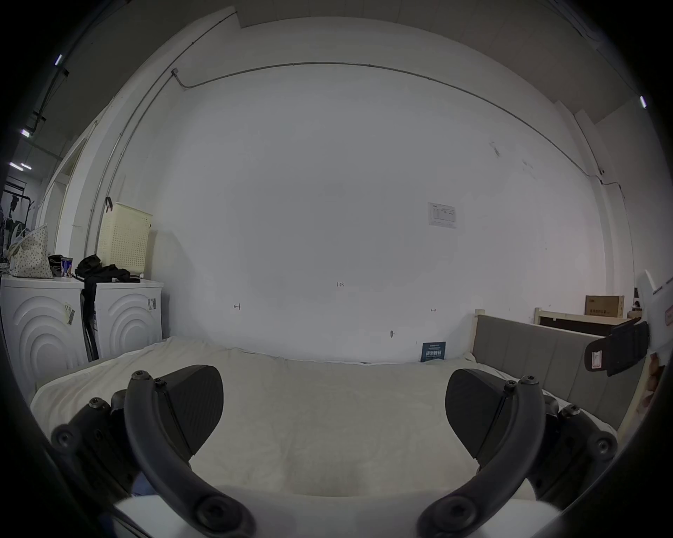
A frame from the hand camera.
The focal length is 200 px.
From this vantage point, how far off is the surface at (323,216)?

about 120.0 cm

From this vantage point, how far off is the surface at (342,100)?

about 125.3 cm

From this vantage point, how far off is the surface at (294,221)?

about 119.8 cm

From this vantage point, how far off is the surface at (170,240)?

about 119.0 cm

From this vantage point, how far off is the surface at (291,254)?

about 118.5 cm

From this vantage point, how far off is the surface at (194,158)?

about 123.2 cm

